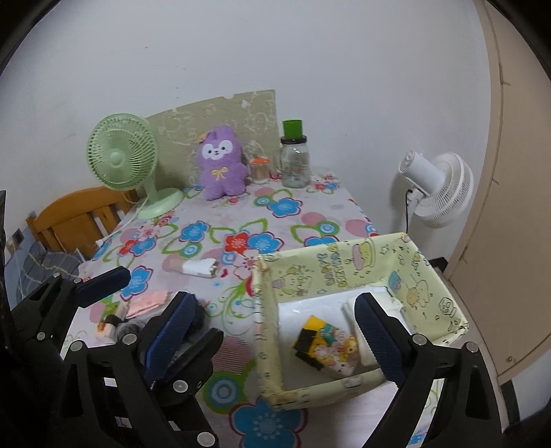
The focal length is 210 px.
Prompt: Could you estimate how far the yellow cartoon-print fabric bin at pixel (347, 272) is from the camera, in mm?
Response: ~258 millimetres.

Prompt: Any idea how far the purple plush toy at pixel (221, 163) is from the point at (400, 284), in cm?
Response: ~51.4 centimetres.

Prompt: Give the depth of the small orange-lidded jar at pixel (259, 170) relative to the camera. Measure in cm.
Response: ~61.1 centimetres.

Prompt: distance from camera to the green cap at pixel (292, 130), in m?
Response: ~0.498 metres.

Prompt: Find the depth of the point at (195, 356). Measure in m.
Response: ~0.090 metres.

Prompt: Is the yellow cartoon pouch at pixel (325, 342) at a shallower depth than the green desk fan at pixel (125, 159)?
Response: Yes.

